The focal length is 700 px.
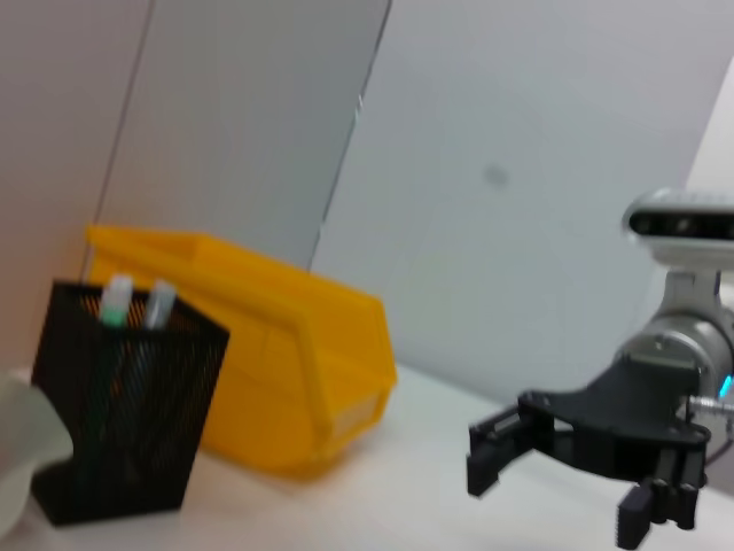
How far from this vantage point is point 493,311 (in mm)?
849

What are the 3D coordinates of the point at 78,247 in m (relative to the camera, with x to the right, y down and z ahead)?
(-0.213, -0.024, 0.535)

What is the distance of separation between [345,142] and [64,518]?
2.072ft

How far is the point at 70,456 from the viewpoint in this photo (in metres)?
0.338

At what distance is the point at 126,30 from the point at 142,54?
2.5 cm

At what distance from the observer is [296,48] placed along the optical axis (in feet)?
2.351

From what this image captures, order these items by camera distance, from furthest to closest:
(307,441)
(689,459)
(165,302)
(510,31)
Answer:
(510,31) → (307,441) → (165,302) → (689,459)

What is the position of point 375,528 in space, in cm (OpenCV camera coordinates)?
(1.0, 15.7, 44.1)

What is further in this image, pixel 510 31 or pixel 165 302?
pixel 510 31

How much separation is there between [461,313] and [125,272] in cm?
47.4

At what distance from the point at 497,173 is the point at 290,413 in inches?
19.31

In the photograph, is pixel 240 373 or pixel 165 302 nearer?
pixel 165 302

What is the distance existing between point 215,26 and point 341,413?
0.347m

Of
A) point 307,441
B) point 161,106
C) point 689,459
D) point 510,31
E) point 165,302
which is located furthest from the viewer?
point 510,31

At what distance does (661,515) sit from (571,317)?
0.497 metres

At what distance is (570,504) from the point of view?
57.9cm

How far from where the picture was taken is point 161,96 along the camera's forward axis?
22.14 inches

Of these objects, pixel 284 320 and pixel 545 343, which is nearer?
pixel 284 320

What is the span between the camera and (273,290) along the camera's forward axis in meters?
0.584

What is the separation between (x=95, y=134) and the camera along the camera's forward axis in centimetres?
51.3

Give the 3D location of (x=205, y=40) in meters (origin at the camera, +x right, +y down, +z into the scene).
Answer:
(-0.128, -0.200, 0.590)

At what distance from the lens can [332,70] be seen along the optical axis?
0.799m

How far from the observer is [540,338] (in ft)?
2.733
